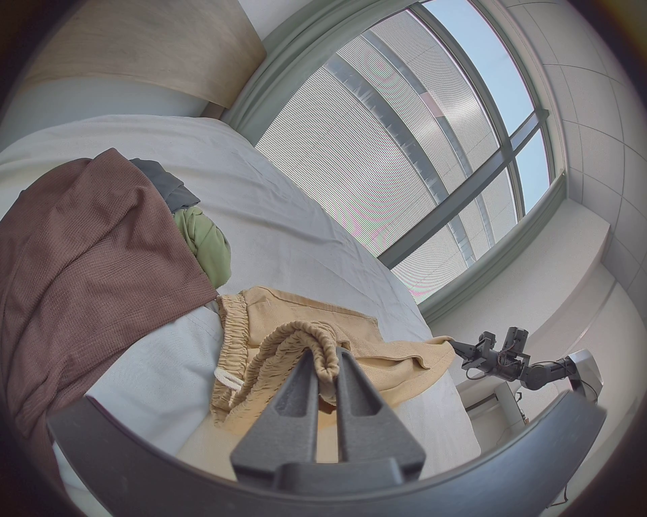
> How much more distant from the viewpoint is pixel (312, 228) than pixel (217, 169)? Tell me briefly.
Subtracting the depth of pixel (217, 169) from that of pixel (312, 228) gives 25.6 centimetres.
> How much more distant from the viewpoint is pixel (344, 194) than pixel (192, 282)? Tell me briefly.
Subtracting the depth of pixel (192, 282) from that of pixel (344, 194) gives 102.0 centimetres.
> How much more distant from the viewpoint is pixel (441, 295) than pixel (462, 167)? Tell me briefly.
Subtracting the depth of pixel (462, 167) from that of pixel (441, 295) gives 47.4 centimetres.
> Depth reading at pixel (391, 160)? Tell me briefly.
Pixel (391, 160) lies at roughly 107.4 centimetres from the camera.
